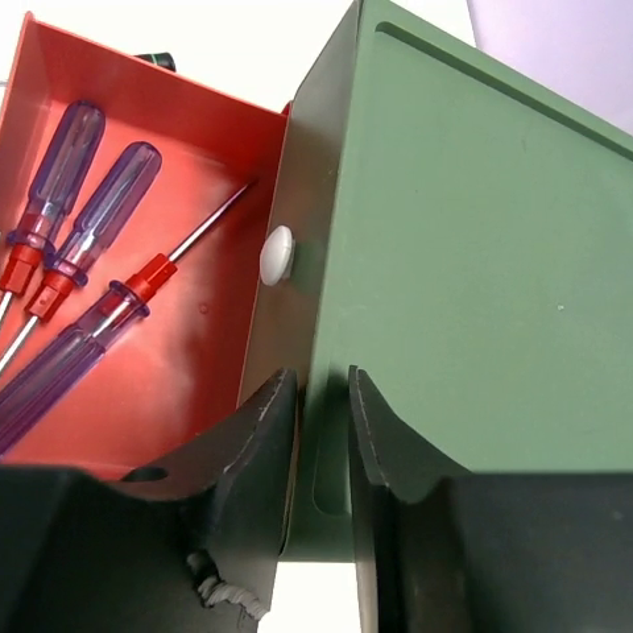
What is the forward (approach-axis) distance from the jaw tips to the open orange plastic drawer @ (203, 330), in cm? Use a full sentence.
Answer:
The forward distance from the fingertips along the tool axis to the open orange plastic drawer @ (203, 330) is 8.9 cm.
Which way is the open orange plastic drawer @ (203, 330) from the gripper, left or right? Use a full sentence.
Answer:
To reach the open orange plastic drawer @ (203, 330), the hand has to go left.
